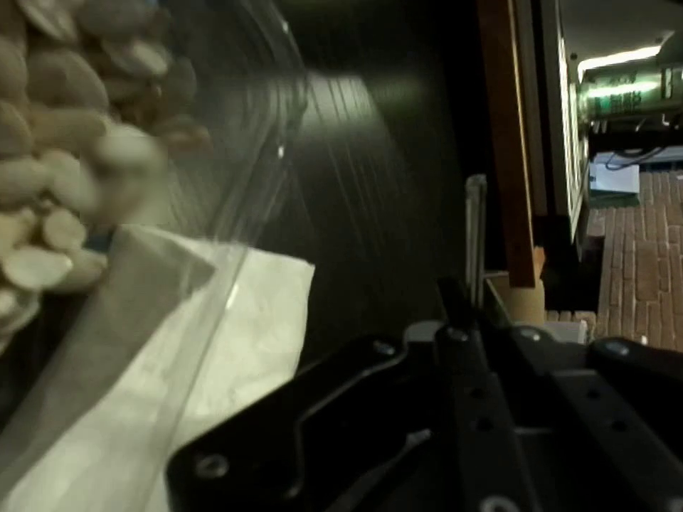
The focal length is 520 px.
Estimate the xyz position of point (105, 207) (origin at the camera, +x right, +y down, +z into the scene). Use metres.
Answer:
(-0.068, -0.014, 0.155)

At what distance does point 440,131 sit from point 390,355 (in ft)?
1.235

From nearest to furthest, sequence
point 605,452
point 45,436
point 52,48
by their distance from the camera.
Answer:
point 605,452 < point 52,48 < point 45,436

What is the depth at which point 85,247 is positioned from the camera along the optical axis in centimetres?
15.9

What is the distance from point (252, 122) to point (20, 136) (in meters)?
0.124

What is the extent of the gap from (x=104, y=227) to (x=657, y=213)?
3.990 m

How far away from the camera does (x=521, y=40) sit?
0.488 metres

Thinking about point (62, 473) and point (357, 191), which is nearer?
point (62, 473)

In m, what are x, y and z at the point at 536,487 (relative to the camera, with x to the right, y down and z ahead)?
(0.031, 0.036, 0.081)

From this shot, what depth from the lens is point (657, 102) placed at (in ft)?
1.930

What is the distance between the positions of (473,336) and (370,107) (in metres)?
0.253

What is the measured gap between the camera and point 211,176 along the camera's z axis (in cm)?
22.7

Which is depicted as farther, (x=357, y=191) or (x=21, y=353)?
(x=357, y=191)

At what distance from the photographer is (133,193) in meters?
0.161

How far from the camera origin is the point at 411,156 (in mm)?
408

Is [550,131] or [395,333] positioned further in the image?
[550,131]

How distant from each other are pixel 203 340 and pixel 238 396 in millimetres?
35

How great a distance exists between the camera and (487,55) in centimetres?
49.0

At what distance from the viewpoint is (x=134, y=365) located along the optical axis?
191 millimetres

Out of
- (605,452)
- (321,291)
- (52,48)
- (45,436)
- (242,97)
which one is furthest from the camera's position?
(321,291)

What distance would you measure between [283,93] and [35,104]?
145mm

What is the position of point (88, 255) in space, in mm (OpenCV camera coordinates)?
(-72, 0, 152)

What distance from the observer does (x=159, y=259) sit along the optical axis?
0.658 ft
